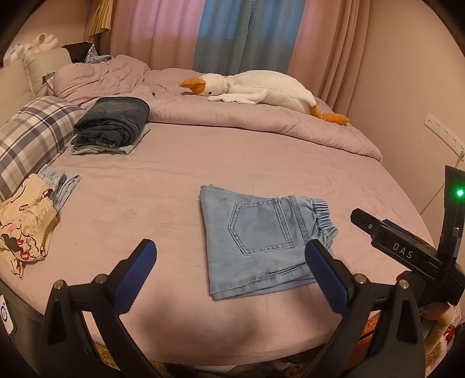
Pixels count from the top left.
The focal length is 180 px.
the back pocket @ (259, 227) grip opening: 4 in
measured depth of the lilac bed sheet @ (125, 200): 12 in
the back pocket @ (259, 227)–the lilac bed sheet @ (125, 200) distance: 11 in
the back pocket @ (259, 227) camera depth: 12 in
